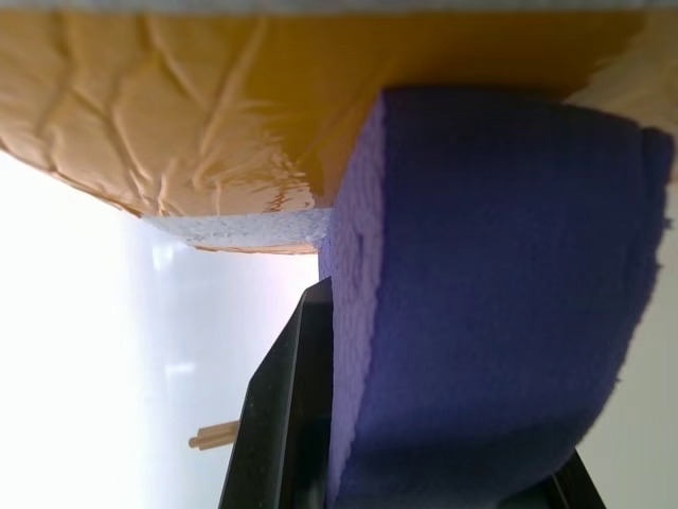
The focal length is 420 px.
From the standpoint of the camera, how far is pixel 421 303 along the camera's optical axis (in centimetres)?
5.3

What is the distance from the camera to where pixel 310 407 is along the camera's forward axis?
0.211 feet

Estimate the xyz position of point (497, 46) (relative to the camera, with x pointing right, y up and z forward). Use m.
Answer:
(0.016, 0.021, 0.042)

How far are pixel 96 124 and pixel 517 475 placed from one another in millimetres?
78

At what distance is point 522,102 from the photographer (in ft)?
0.160

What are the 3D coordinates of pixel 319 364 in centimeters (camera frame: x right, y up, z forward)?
(-0.3, -1.8, 6.9)

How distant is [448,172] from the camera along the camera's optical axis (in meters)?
0.049

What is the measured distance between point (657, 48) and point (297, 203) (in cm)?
6.1

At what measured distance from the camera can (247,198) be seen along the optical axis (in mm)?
82

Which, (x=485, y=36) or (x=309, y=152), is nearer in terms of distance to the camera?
(x=485, y=36)

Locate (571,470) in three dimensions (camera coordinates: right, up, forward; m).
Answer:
(0.036, -0.033, 0.064)

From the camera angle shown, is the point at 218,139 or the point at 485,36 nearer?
the point at 485,36

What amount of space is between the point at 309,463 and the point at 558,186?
51 millimetres

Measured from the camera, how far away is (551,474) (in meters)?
0.064

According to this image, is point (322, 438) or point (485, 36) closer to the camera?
point (485, 36)

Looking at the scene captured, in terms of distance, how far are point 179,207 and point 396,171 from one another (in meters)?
0.052

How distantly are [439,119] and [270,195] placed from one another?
4.1 cm

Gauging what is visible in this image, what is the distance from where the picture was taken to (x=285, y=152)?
0.209 ft

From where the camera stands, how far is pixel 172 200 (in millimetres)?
80

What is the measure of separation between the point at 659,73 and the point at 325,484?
6.8 centimetres

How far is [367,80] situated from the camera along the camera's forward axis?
4.7 cm
